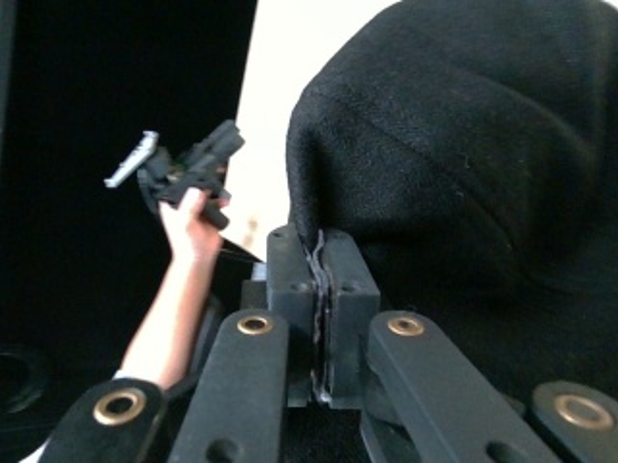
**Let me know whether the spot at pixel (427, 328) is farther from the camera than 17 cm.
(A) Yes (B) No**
(B) No

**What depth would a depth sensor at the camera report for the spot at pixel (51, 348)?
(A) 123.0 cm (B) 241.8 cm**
(A) 123.0 cm

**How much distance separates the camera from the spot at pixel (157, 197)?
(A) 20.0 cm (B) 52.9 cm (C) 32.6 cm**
(B) 52.9 cm

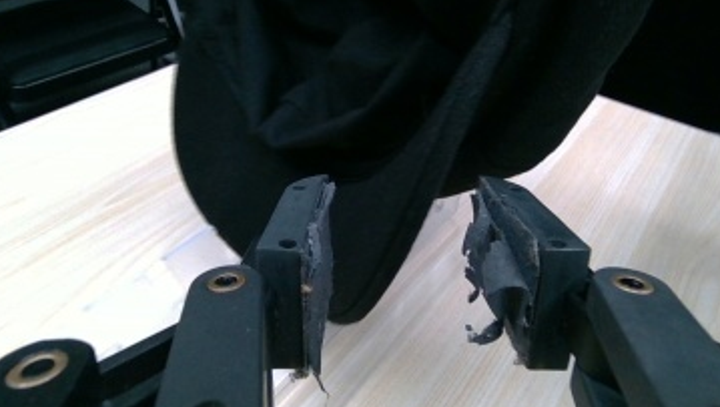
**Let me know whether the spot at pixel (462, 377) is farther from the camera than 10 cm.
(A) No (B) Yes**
(B) Yes

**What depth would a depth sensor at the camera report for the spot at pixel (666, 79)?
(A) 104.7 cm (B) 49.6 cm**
(B) 49.6 cm

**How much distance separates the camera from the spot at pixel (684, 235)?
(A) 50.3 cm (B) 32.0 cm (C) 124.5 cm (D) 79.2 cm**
(B) 32.0 cm

